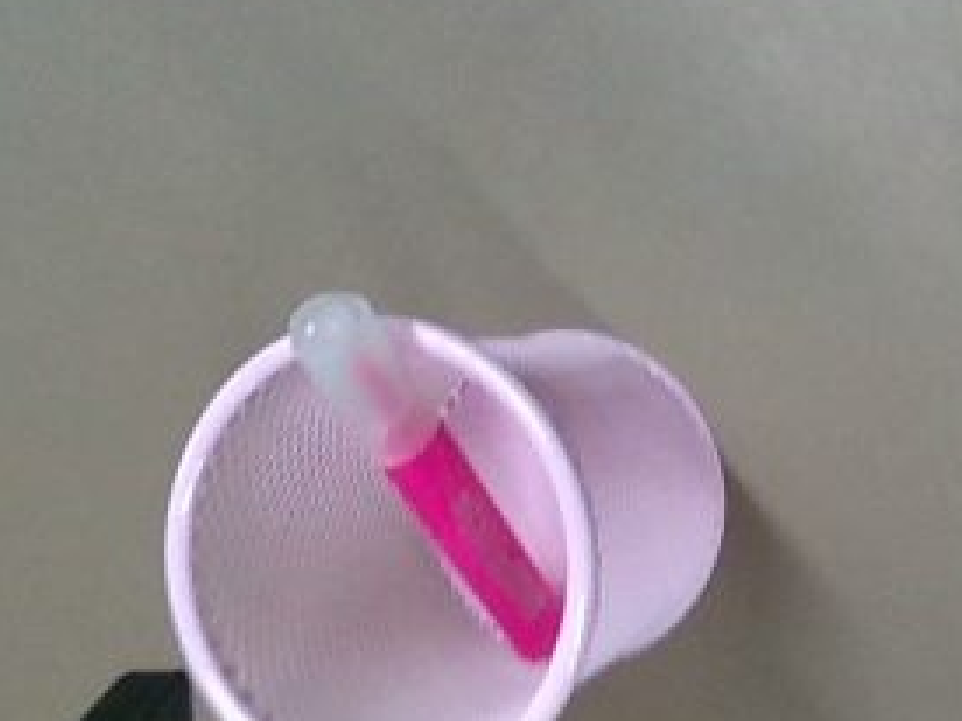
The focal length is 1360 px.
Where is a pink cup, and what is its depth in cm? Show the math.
Position in the image: (337, 652)
Edge pixels: (215, 705), (631, 346)
Apparent span = √((631 − 215)² + (705 − 346)²) = 549 px
Real span ≈ 11.7 cm
Depth = focal length × real span / apparent span = 1360 × 11.7 / 549 = 29.0 cm
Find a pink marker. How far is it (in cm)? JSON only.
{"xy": [337, 334], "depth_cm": 23.8}
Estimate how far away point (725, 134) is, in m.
0.324
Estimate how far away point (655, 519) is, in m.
0.279
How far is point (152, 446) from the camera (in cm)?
37.5
